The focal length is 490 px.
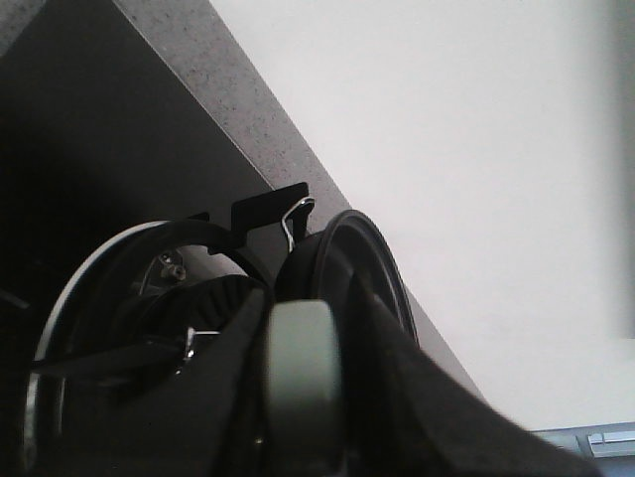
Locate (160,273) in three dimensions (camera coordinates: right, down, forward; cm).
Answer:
(-7.6, 2.7, 23.4)

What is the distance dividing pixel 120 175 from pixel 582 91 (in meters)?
0.358

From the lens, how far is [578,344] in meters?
0.742

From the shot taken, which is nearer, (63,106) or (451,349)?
(63,106)

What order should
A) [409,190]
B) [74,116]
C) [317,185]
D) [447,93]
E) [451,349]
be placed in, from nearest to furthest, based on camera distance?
1. [74,116]
2. [447,93]
3. [317,185]
4. [409,190]
5. [451,349]

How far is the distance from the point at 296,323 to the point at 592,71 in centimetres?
38.1

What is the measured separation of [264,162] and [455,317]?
446 mm

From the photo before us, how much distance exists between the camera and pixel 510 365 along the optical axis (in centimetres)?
82.2

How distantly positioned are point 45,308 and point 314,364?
141mm

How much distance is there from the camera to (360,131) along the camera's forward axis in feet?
1.466

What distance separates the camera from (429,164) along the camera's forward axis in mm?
472

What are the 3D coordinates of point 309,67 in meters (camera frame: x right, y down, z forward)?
(-0.008, -0.122, 0.399)

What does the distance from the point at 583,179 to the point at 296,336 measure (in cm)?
46.2

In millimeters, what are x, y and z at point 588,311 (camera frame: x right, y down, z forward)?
(368, 129, 667)

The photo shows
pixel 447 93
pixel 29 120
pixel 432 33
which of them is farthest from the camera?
pixel 447 93

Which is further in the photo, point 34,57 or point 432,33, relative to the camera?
point 432,33

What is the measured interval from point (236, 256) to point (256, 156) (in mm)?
116

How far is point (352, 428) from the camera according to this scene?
3.69 inches

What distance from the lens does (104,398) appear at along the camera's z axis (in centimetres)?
18.1

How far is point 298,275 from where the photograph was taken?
191 mm

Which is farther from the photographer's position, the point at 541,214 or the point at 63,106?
the point at 541,214

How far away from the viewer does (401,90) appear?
40.9 centimetres

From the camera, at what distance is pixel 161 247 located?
22.9cm
